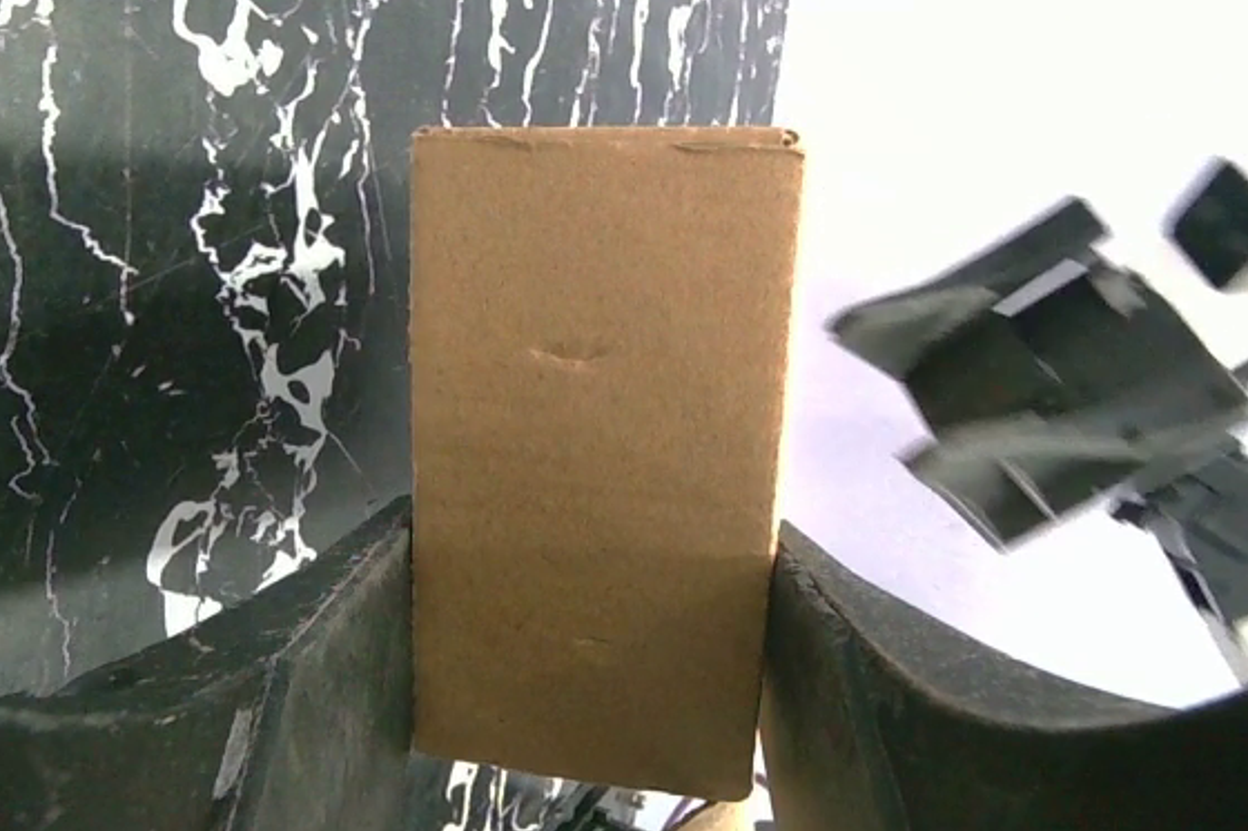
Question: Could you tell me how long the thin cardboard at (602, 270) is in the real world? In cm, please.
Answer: Around 9.0 cm.

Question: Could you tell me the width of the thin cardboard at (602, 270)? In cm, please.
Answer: Around 4.8 cm.

